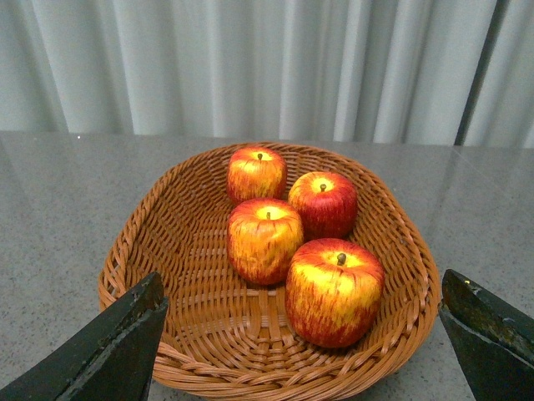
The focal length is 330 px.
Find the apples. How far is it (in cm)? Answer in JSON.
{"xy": [334, 288], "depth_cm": 20.3}
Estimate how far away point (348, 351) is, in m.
0.230
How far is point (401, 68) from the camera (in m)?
0.598
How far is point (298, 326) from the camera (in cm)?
22.5
